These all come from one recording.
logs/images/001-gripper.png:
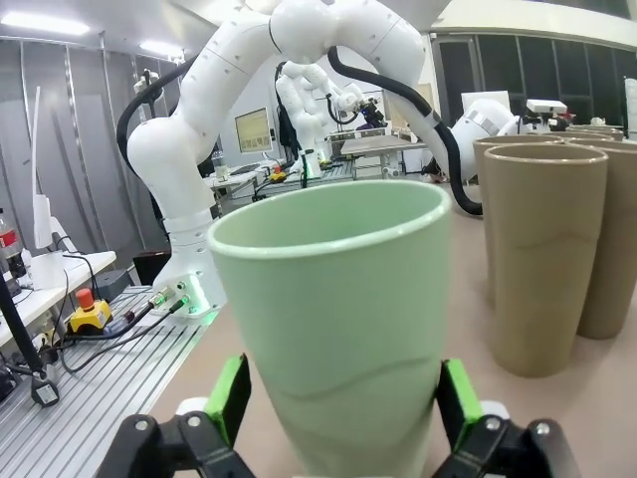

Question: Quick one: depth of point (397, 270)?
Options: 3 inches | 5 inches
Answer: 3 inches

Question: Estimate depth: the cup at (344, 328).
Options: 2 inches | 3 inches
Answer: 3 inches

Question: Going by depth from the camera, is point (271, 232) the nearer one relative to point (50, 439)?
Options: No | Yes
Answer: Yes

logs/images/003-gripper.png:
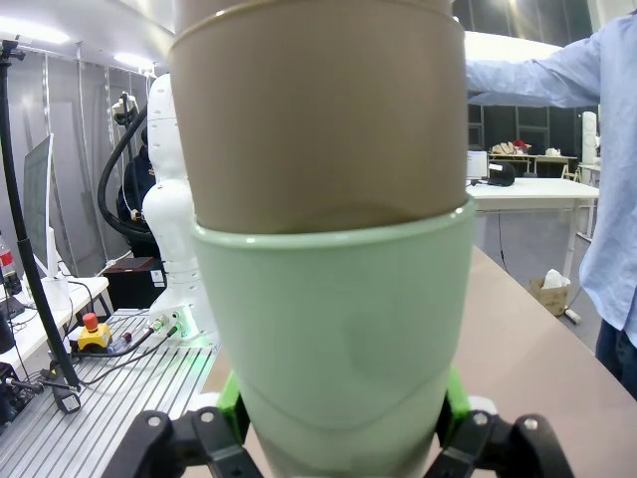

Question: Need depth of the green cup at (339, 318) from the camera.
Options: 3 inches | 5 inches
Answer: 3 inches

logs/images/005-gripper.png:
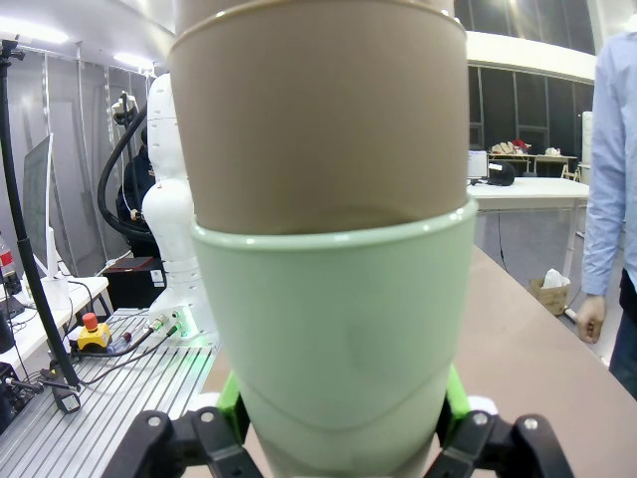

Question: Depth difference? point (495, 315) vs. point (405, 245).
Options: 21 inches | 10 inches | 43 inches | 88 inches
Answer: 21 inches

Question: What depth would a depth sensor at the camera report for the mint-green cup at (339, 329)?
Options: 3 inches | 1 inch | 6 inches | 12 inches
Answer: 3 inches

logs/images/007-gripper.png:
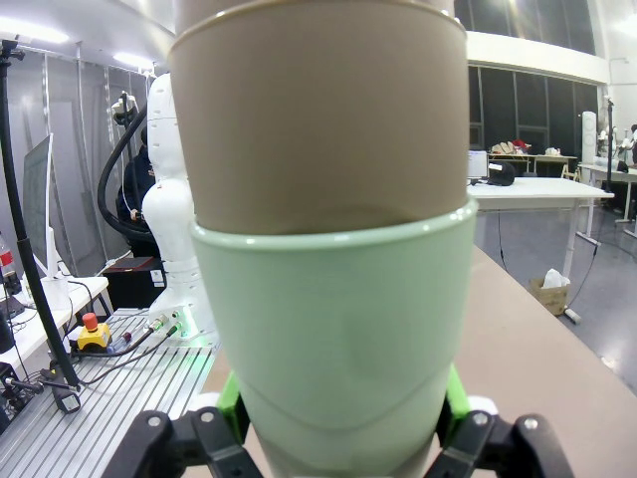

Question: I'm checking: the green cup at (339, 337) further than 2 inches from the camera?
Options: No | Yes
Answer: Yes

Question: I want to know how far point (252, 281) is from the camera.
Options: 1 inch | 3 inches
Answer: 3 inches

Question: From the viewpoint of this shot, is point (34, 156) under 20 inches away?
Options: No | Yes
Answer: No

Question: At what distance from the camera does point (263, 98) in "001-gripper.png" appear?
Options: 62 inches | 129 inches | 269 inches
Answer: 129 inches

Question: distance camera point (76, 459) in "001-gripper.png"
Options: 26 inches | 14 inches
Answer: 14 inches

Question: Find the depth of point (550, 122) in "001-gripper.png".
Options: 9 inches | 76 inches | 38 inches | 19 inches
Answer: 19 inches

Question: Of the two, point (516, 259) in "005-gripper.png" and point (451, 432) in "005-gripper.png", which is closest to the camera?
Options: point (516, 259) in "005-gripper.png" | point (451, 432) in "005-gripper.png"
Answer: point (451, 432) in "005-gripper.png"

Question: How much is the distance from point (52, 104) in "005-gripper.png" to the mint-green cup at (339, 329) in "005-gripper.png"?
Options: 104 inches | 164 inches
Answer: 164 inches

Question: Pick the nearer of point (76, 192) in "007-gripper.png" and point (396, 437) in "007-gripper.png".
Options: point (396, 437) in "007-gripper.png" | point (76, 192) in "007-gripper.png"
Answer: point (396, 437) in "007-gripper.png"

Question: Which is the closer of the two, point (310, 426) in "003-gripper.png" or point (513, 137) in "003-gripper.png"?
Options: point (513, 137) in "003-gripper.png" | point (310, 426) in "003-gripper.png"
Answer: point (310, 426) in "003-gripper.png"

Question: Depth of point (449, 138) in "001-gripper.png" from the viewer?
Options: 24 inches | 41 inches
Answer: 24 inches

